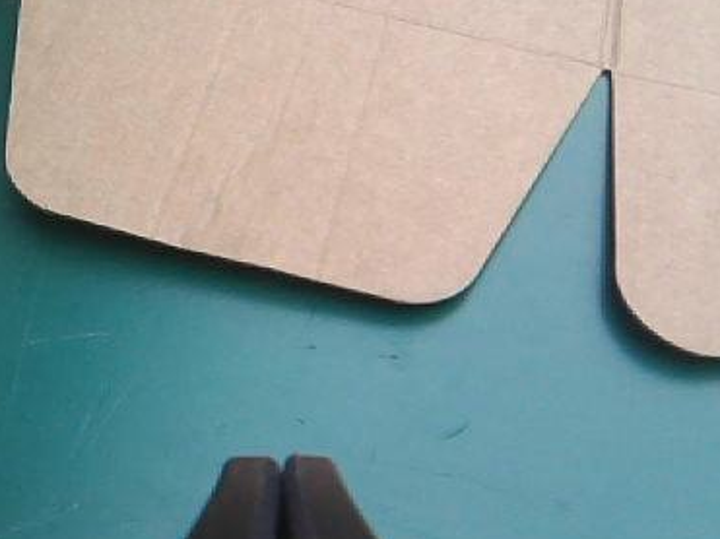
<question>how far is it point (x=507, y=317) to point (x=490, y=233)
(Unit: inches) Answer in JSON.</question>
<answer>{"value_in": 0.9}</answer>
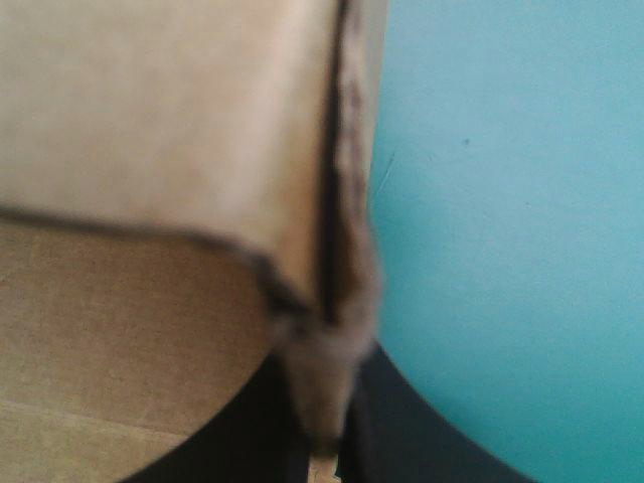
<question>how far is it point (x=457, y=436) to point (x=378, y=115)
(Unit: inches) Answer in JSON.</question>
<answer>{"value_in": 7.5}</answer>
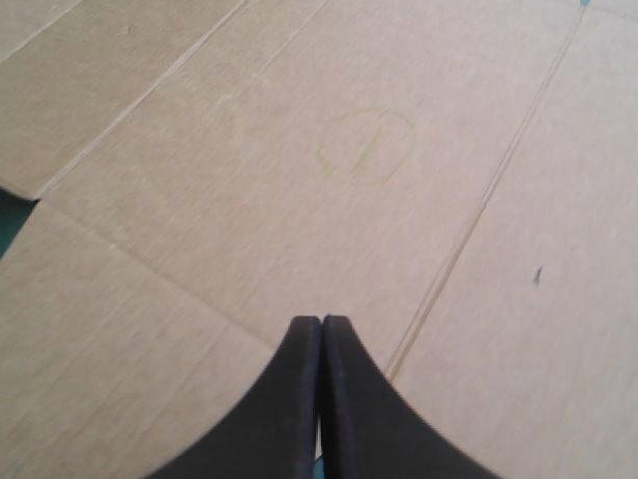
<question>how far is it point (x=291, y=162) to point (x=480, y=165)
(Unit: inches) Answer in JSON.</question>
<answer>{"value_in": 3.9}</answer>
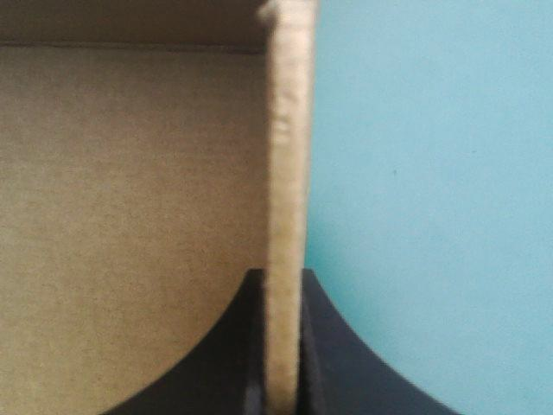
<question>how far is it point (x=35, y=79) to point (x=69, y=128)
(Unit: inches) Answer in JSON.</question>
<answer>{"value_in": 0.9}</answer>
